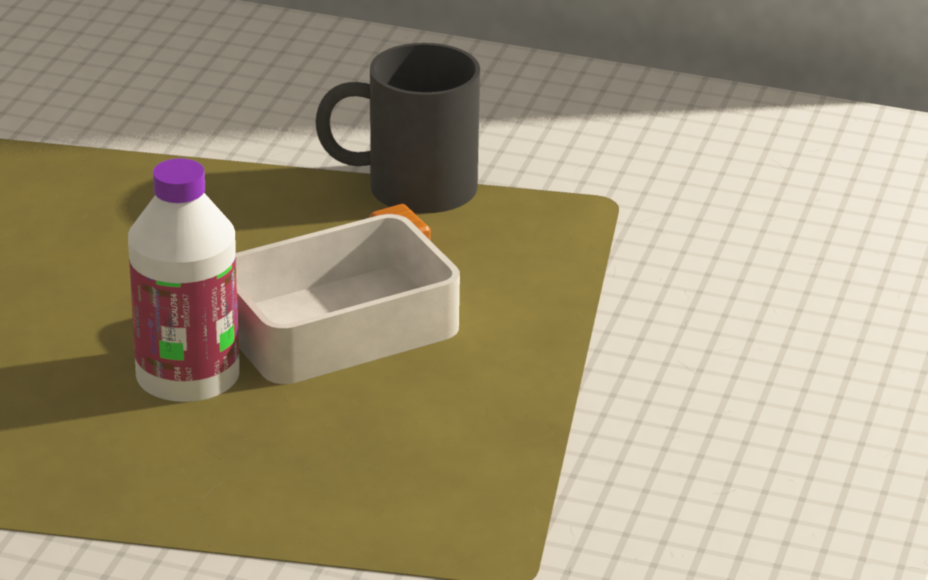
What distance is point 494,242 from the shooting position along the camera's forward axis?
1850 mm

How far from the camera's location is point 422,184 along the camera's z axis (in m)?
1.867

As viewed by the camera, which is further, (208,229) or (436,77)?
(436,77)

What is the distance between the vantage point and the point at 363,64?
6.759ft

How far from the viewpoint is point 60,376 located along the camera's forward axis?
5.609ft

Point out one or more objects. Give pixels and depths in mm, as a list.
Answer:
- mug (415, 126): 1844 mm

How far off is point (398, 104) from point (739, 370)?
296mm

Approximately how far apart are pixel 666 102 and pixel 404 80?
0.726 feet

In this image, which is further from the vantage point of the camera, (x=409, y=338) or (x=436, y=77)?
(x=436, y=77)

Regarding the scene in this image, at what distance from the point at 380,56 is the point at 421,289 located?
0.719ft

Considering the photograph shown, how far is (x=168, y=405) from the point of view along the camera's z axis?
5.529 feet

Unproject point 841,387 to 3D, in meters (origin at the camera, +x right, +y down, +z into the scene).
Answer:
(0.232, 0.060, 1.715)

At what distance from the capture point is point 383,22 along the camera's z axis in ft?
7.215

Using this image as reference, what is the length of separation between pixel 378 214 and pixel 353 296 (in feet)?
0.262

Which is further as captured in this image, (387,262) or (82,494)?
(387,262)

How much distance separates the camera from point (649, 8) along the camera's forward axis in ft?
6.953

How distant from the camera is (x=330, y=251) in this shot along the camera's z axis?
70.33 inches

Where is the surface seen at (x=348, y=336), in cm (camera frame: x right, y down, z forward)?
(-7.1, 2.8, 171.0)
